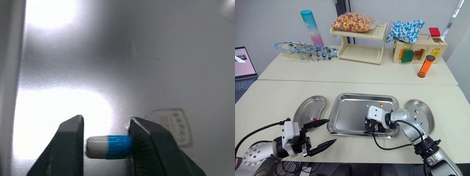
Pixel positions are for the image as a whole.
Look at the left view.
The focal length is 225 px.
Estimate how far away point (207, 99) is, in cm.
11.5
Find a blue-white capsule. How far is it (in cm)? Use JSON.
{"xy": [107, 146], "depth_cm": 9.7}
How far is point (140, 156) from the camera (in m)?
0.084
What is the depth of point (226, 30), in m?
0.142
